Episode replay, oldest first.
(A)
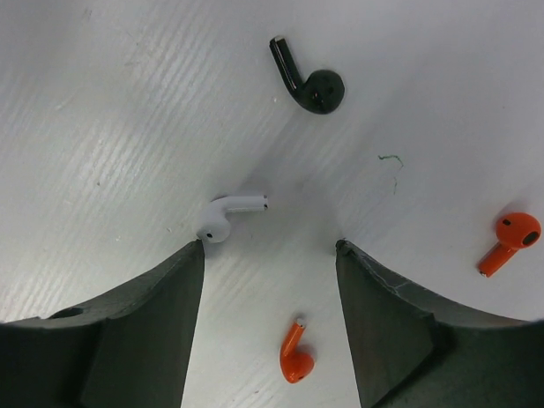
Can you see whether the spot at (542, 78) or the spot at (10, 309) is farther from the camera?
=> the spot at (10, 309)
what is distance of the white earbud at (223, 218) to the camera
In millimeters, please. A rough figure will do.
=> 147 mm
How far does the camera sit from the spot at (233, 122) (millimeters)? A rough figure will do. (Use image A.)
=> 134 mm
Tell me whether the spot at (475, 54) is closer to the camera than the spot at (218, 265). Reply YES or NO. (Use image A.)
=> YES
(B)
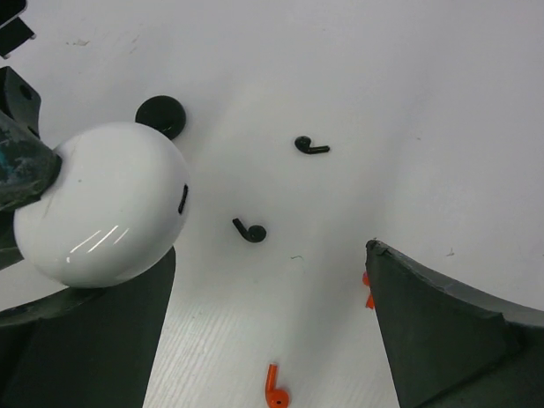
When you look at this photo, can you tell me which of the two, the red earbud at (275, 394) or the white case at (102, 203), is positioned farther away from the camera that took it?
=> the red earbud
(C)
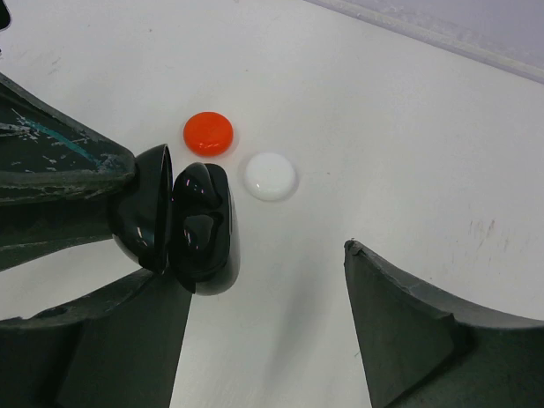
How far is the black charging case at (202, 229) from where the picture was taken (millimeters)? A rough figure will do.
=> 106 mm
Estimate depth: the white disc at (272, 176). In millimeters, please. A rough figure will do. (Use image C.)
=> 323 mm
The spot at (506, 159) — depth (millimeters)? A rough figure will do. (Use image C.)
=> 373 mm
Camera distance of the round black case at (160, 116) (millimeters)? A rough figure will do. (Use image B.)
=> 330 mm
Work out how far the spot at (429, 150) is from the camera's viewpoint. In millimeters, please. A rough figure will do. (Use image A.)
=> 137 mm
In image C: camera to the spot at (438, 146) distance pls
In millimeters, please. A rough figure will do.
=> 373 mm
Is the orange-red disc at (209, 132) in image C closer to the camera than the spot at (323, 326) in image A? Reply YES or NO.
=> NO
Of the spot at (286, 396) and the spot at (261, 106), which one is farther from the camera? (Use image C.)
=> the spot at (261, 106)
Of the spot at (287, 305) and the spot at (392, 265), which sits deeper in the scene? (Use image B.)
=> the spot at (287, 305)
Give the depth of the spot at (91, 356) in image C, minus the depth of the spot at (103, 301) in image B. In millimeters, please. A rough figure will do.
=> -24 mm
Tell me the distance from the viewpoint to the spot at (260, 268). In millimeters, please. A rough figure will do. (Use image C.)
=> 299 mm
